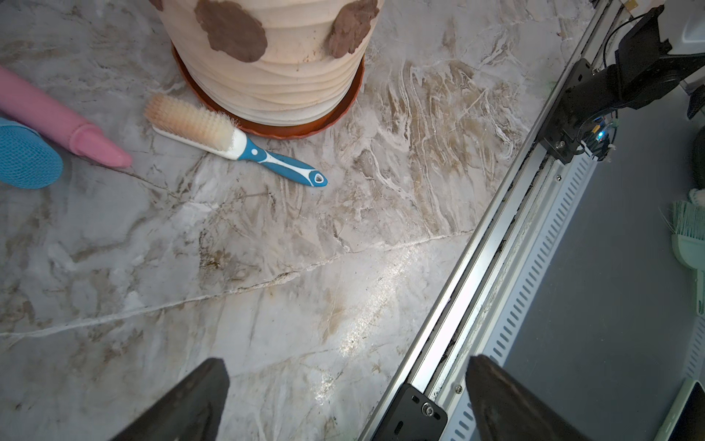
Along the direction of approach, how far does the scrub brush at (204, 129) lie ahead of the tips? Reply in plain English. Still 20.6 centimeters.
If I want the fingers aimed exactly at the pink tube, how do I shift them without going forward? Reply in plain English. I'd say 24.1 centimeters to the left and 5.3 centimeters up.
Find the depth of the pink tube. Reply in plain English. It's roughly 22.8 centimeters from the lens.
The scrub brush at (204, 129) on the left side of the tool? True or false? true
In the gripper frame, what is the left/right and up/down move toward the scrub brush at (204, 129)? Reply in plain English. The alignment correction needed for the scrub brush at (204, 129) in the gripper's own frame is 14.6 centimeters to the left and 5.9 centimeters up.
